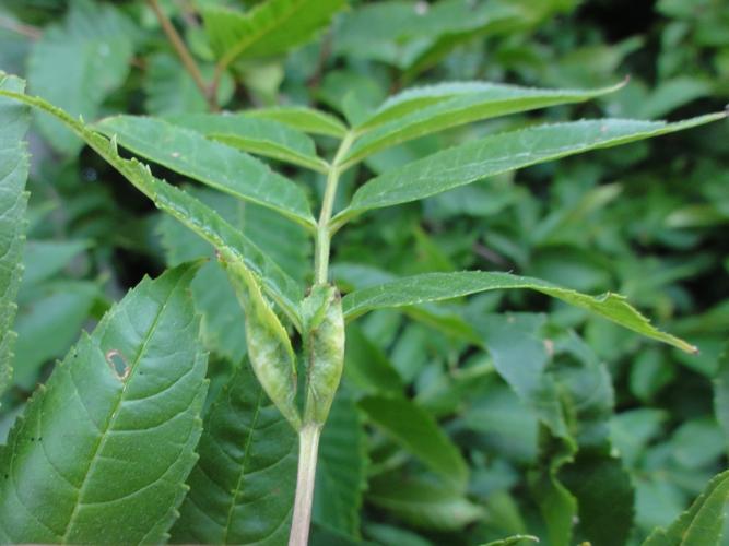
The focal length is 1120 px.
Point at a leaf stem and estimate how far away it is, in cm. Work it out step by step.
Pixel: (328, 211)
Opposite edges: (316, 283), (348, 132)
Apparent size = sqrt((348 - 316)^2 + (283 - 132)^2) = 154 px
Physical size ≈ 3.2 cm
Depth = focal length * physical size / apparent size = 1120 * 3.2 / 154 = 23.3 cm
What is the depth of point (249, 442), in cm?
21.1
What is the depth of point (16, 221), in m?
0.201
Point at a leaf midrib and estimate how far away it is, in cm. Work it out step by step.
Pixel: (114, 415)
Opposite edges: (61, 542), (177, 280)
Apparent size = sqrt((177 - 61)^2 + (542 - 280)^2) = 287 px
Physical size ≈ 5.0 cm
Depth = focal length * physical size / apparent size = 1120 * 5.0 / 287 = 19.5 cm
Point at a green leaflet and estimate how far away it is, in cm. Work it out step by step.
Pixel: (496, 281)
Opposite edges: (349, 294), (693, 346)
Apparent size = sqrt((693 - 349)^2 + (346 - 294)^2) = 348 px
Physical size ≈ 6.2 cm
Depth = focal length * physical size / apparent size = 1120 * 6.2 / 348 = 20.0 cm
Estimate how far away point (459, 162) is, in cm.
23.2
